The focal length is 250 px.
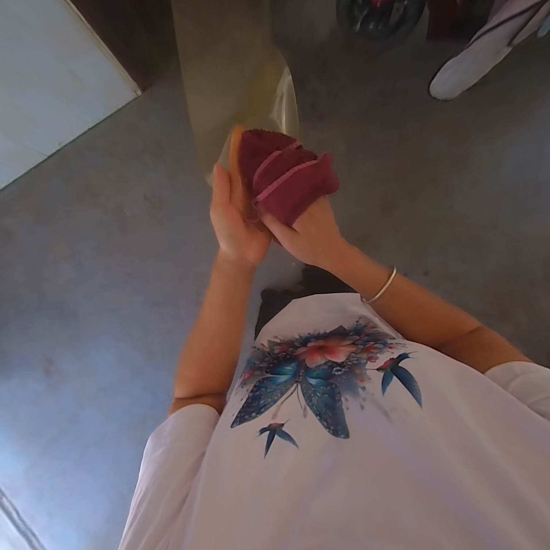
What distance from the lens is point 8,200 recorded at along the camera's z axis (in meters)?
1.43

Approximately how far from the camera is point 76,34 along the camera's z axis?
114.0cm

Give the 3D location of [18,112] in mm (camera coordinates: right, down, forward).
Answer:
(-1265, -803, 1217)

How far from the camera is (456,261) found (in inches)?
54.22

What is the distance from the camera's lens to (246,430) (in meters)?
0.23

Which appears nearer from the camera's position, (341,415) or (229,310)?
(341,415)

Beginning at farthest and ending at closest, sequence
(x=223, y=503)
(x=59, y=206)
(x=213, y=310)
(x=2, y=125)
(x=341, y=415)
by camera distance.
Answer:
(x=59, y=206), (x=2, y=125), (x=213, y=310), (x=341, y=415), (x=223, y=503)

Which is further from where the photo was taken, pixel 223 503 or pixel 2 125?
pixel 2 125

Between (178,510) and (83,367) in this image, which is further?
(83,367)

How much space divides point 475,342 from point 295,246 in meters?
0.25

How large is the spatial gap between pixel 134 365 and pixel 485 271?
6.922ft

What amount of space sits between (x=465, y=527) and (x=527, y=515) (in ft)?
0.11

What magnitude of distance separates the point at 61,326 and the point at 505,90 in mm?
2890

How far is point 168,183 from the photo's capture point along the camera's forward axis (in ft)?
4.44

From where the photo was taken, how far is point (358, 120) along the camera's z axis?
1.52 meters

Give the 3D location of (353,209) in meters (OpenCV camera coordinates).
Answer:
(0.448, -0.375, 1.415)

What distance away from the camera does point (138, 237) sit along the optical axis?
1.43 m

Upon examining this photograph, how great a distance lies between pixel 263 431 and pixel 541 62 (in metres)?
2.17

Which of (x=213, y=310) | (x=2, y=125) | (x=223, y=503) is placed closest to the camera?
(x=223, y=503)

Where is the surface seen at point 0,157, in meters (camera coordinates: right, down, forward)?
(-1.486, -0.637, 1.337)

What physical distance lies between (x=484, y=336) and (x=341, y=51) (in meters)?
1.67

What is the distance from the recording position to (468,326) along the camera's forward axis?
309 mm

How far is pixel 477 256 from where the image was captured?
133.2cm
